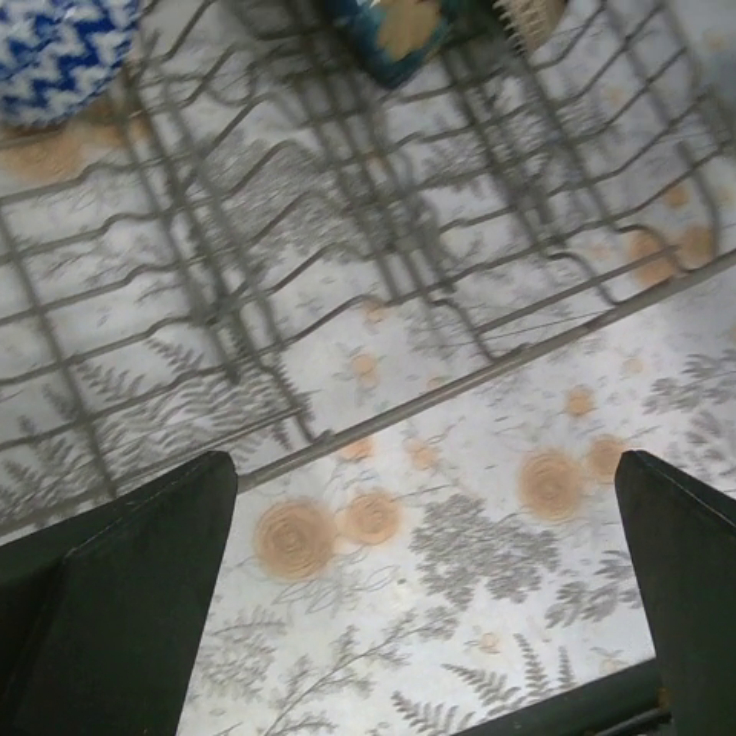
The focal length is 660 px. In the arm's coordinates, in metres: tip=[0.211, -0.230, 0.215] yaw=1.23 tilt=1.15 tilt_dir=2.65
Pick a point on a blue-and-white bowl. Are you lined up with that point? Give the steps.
Blue-and-white bowl: pixel (22, 54)
Going straight down, the gripper lands at: (301, 506)
Gap right in the picture ≈ -0.137 m
Gap up in the picture ≈ 0.180 m
Picture right, in the arm's axes = (cos(yaw), sin(yaw)) = (cos(1.23), sin(1.23)) = (0.334, 0.942)
Picture up, in the arm's axes = (-sin(yaw), cos(yaw)) = (-0.942, 0.334)
Move = gap right * picture right + gap up * picture up = -0.137 * (0.334, 0.942) + 0.180 * (-0.942, 0.334) = (-0.215, -0.069) m
New position = tip + move = (0.211, -0.230) + (-0.215, -0.069) = (-0.004, -0.299) m
Distance to move = sqrt((-0.215)^2 + (-0.069)^2) = 0.226 m
Lined up (within 0.02 m)? 0.226 >= 0.02, so no
